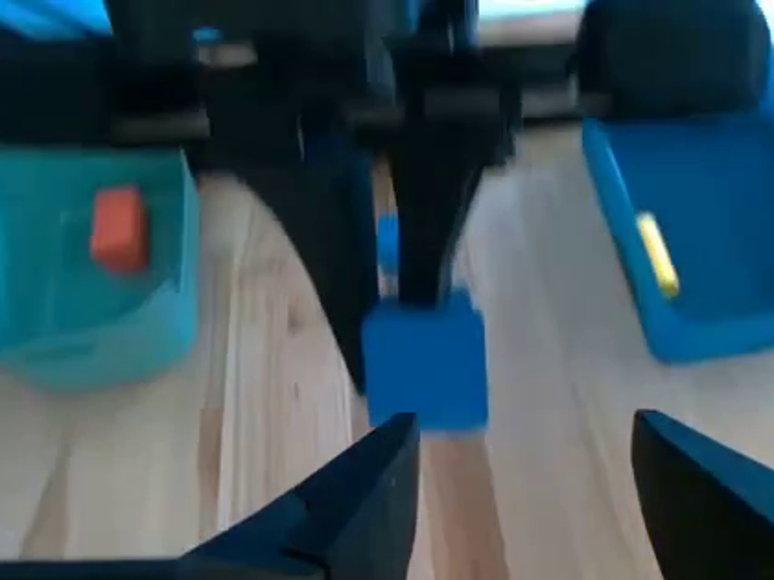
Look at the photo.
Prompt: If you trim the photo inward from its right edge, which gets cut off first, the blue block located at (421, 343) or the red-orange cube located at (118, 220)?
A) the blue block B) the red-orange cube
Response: A

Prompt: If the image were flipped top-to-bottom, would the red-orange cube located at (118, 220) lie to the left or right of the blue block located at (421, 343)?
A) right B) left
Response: B

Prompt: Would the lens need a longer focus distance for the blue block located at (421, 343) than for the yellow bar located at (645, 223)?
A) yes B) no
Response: B

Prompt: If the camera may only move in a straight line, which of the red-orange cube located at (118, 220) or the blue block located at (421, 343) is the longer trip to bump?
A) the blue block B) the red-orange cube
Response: B

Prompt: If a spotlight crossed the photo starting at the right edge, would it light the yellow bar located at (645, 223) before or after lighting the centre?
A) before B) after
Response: A

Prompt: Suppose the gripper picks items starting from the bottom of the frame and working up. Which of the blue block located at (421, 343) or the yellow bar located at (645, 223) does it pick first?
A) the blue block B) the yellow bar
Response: A

